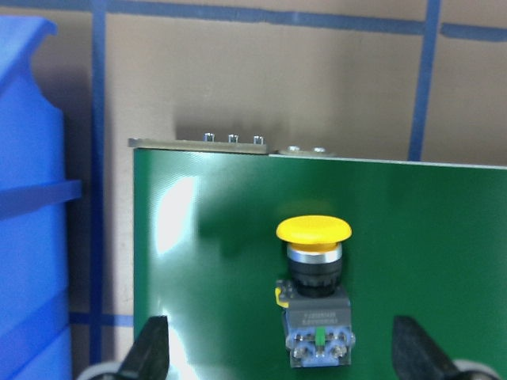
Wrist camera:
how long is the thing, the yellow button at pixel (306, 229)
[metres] 0.043 metres
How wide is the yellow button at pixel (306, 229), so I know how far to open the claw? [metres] 0.018 metres
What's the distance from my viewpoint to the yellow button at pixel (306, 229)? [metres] 0.208 metres
